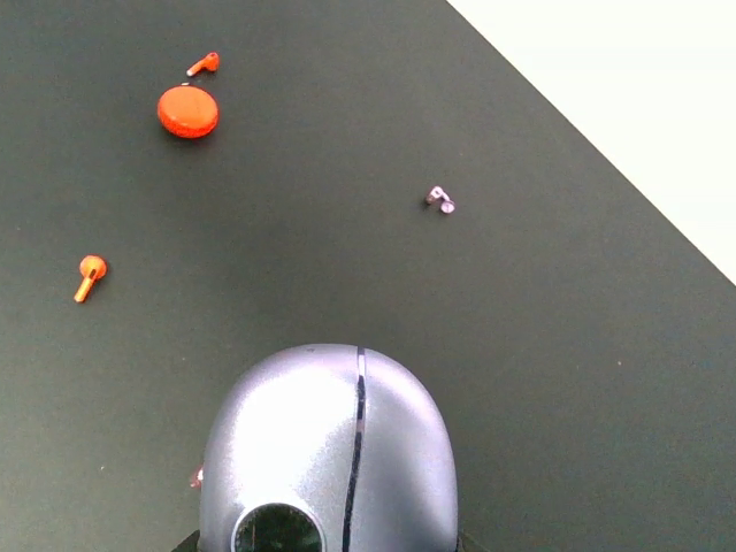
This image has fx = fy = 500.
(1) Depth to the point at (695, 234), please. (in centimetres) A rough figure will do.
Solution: I'd estimate 62 centimetres.
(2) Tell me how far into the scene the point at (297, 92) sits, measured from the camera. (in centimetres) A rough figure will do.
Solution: Its depth is about 49 centimetres.
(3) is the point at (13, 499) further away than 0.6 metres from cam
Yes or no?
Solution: No
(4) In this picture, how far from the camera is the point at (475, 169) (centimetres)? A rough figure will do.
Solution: Somewhere near 53 centimetres.
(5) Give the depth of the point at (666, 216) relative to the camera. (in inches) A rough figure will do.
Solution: That's 24 inches.
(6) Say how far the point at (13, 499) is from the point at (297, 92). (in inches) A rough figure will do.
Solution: I get 16 inches.
